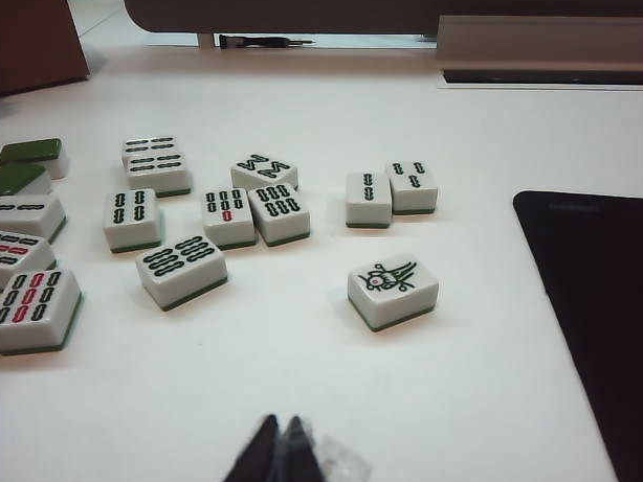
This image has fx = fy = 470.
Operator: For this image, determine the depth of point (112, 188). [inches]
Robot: 15.5 inches
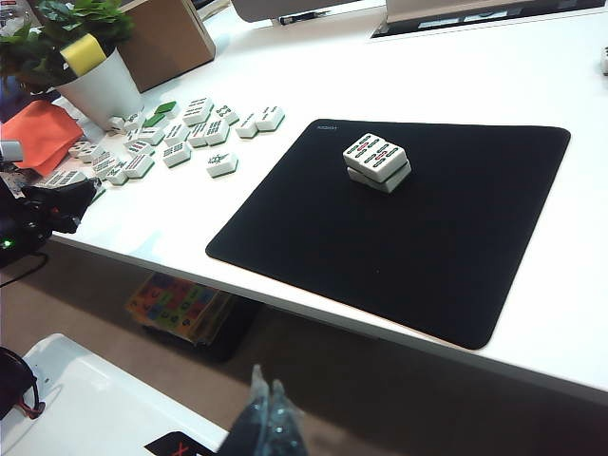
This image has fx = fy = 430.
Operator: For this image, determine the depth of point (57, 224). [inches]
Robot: 19.3 inches
